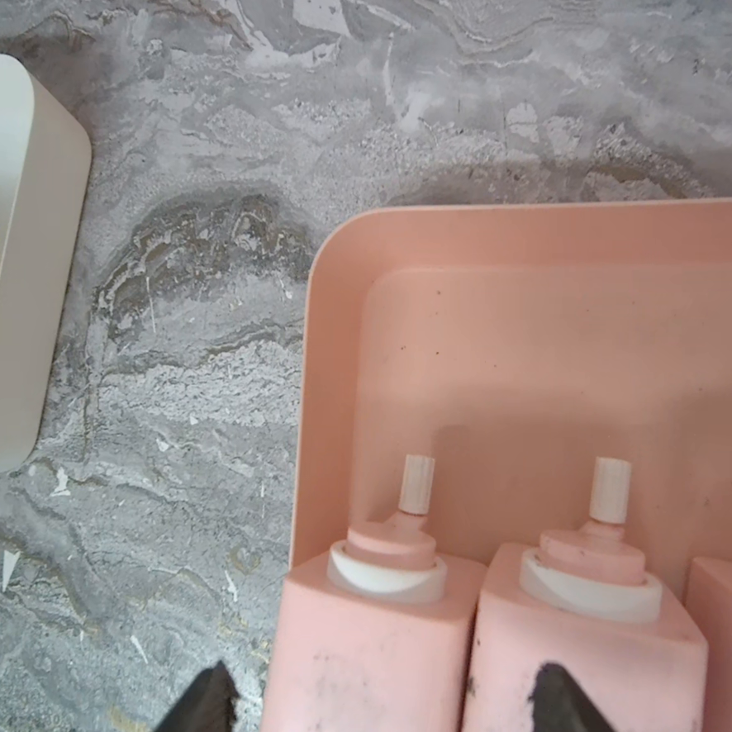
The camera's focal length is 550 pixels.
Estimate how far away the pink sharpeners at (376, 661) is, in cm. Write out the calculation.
Actual span ~ 5.2 cm
Edge pixels: (272, 646), (463, 675)
Span in pixels = sqrt((463 - 272)**2 + (675 - 646)**2) = 193 px
Distance from the camera = focal length * actual span / span in pixels = 550 * 5.2 / 193 = 14.8 cm
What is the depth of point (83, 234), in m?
0.280
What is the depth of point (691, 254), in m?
0.195
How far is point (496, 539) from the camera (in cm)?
21.1
